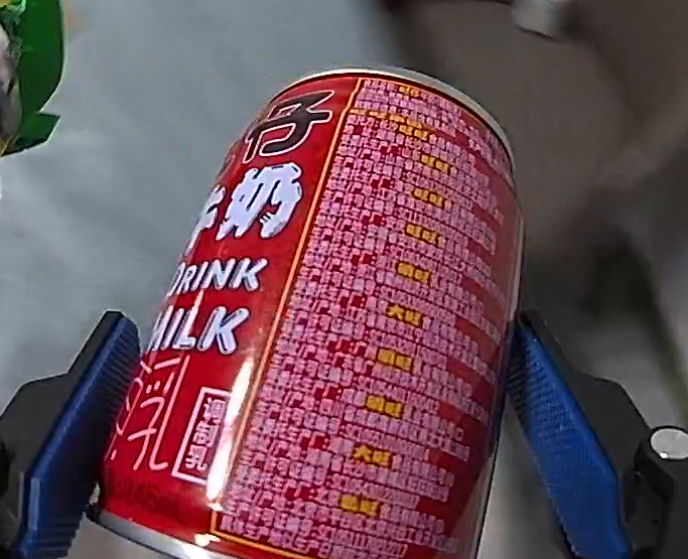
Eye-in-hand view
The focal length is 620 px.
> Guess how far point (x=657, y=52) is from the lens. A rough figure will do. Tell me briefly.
Approximately 26 inches.
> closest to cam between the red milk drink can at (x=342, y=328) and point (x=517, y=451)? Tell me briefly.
That's the red milk drink can at (x=342, y=328).
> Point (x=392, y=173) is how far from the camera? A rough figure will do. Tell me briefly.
Point (x=392, y=173) sits about 4 inches away.
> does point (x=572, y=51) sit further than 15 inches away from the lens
yes
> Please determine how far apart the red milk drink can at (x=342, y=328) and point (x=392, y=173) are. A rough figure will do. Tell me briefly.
I get 1 inch.
